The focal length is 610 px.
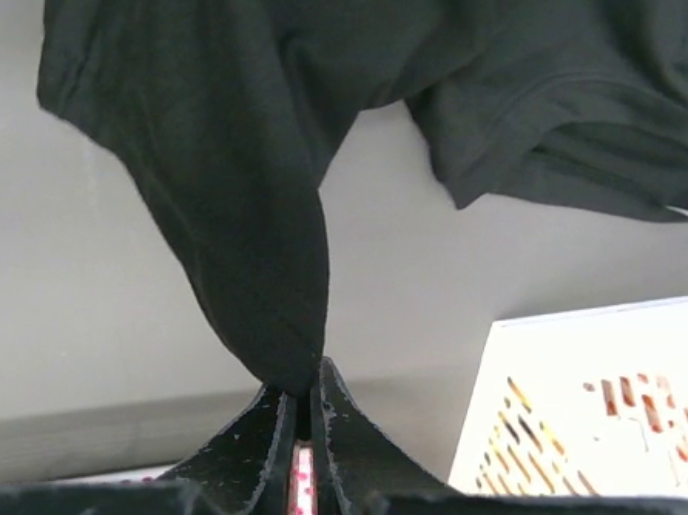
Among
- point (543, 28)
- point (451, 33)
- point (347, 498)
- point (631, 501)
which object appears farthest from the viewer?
point (543, 28)

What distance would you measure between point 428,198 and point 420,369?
0.356 feet

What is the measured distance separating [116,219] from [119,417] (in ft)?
0.37

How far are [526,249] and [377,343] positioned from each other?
9.1cm

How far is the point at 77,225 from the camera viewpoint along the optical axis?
23.8 centimetres

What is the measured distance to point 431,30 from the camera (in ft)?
0.67

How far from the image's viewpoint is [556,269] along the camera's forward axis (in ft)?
1.08

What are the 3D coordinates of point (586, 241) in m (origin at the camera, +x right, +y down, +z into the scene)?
(0.129, -0.008, 0.326)

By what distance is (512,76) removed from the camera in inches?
9.94

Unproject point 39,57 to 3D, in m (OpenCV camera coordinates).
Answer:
(-0.103, -0.068, 0.203)

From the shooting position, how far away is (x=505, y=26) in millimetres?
242

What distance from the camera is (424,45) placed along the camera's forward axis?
0.21 metres

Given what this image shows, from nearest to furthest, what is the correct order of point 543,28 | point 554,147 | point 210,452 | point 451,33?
point 210,452
point 451,33
point 543,28
point 554,147

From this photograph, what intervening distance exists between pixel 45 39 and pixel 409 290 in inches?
7.62

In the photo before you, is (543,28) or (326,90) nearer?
(326,90)

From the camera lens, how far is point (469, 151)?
25.0cm

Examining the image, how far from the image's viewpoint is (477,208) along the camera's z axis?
29.3 cm

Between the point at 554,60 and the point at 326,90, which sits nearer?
the point at 326,90

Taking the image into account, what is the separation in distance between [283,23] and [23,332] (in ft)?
0.56

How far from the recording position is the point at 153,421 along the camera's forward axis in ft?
0.99

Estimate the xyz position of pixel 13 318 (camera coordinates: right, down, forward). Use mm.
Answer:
(-141, 26, 250)

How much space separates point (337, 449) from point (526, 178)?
0.737ft

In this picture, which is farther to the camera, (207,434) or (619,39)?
(207,434)
